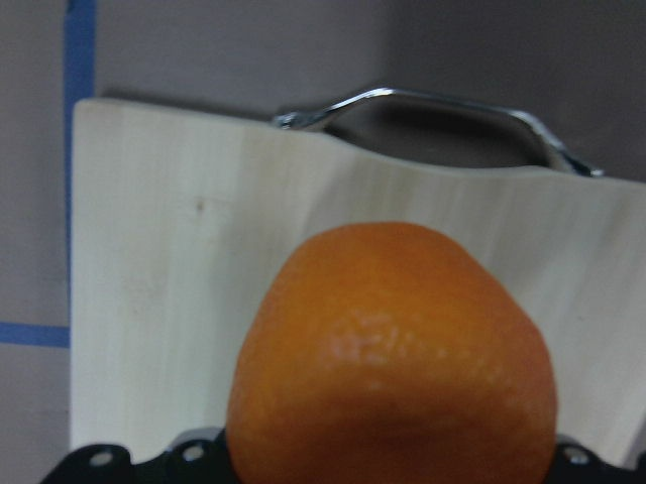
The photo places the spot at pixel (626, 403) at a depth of 0.213 metres.
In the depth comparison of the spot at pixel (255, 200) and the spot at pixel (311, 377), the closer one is the spot at pixel (311, 377).
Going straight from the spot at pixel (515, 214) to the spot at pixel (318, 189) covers 0.077 metres.
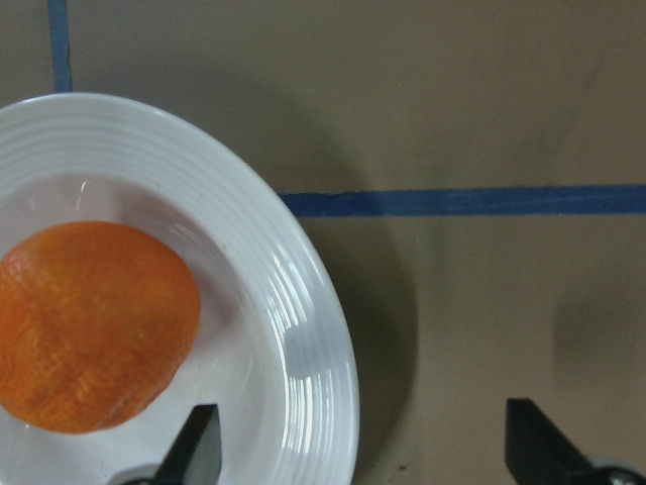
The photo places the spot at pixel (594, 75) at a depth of 0.156 metres.
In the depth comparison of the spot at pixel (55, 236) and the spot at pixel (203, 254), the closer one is the spot at pixel (55, 236).
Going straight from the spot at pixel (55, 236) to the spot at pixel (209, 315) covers 0.070 metres.
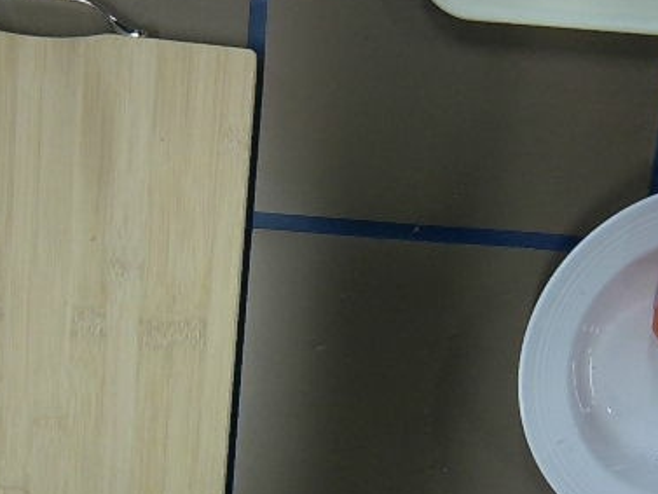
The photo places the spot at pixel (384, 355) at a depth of 0.488 metres.
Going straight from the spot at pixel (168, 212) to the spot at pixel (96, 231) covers 0.042 metres.
